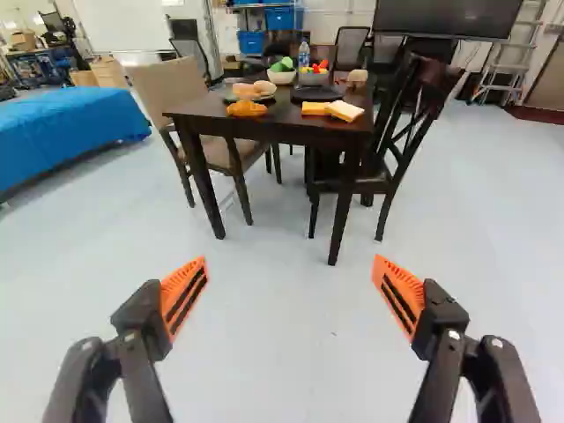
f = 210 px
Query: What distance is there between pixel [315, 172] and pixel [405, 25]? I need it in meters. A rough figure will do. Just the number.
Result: 3.3
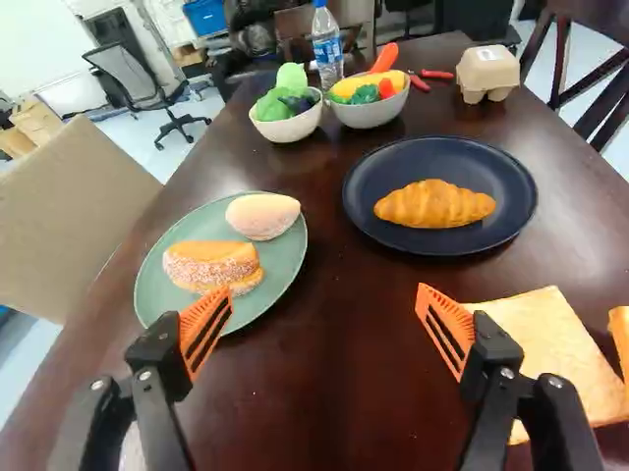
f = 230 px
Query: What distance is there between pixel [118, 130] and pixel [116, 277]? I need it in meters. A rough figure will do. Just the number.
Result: 4.0
